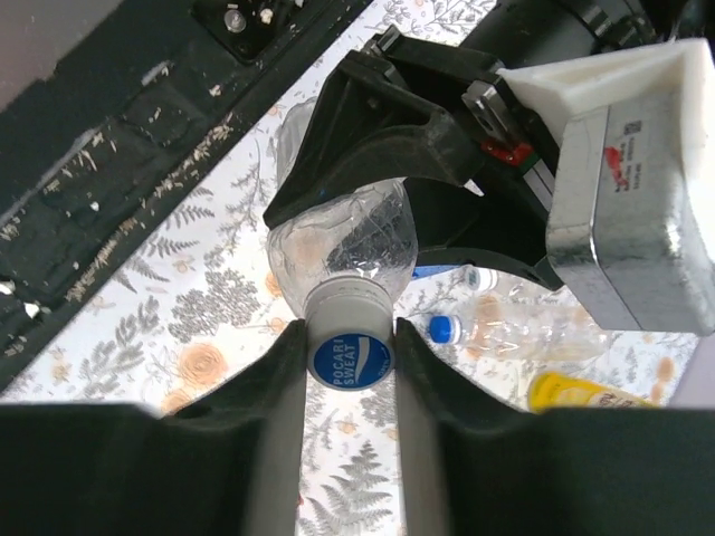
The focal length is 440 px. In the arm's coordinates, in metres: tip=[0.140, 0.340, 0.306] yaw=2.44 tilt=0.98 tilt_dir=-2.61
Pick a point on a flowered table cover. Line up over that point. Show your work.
Flowered table cover: pixel (192, 307)
Spot straight below the gripper: (353, 329)
Error right in the image ≈ -0.028 m
Error up in the image ≈ -0.005 m, ignoring height (the point only appears above the landing spot because of the viewpoint)
Image right, in the arm's axes = (cos(yaw), sin(yaw)) = (cos(2.44), sin(2.44)) = (-0.764, 0.645)
Image up, in the arm's axes = (-sin(yaw), cos(yaw)) = (-0.645, -0.764)
Move = error right × image right + error up × image up = -0.028 × (-0.764, 0.645) + (-0.005) × (-0.645, -0.764) = (0.025, -0.014) m
Target = tip + move = (0.140, 0.340) + (0.025, -0.014) = (0.165, 0.326) m
Length of the move = √(0.025² + (-0.014)²) = 0.029 m
Lined up to begin with (within 0.02 m)? 0.029 ≥ 0.02, so no
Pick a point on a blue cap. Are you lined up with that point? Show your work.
Blue cap: pixel (440, 324)
Spot straight below the gripper: (353, 329)
Error right in the image ≈ 0.221 m
Error up in the image ≈ -0.028 m
Image right, in the arm's axes = (cos(yaw), sin(yaw)) = (cos(2.44), sin(2.44)) = (-0.764, 0.645)
Image up, in the arm's axes = (-sin(yaw), cos(yaw)) = (-0.645, -0.764)
Move = error right × image right + error up × image up = 0.221 × (-0.764, 0.645) + (-0.028) × (-0.645, -0.764) = (-0.151, 0.164) m
Target = tip + move = (0.140, 0.340) + (-0.151, 0.164) = (-0.011, 0.504) m
Length of the move = √((-0.151)² + 0.164²) = 0.223 m
Lined up (within 0.02 m)? 0.223 ≥ 0.02, so no
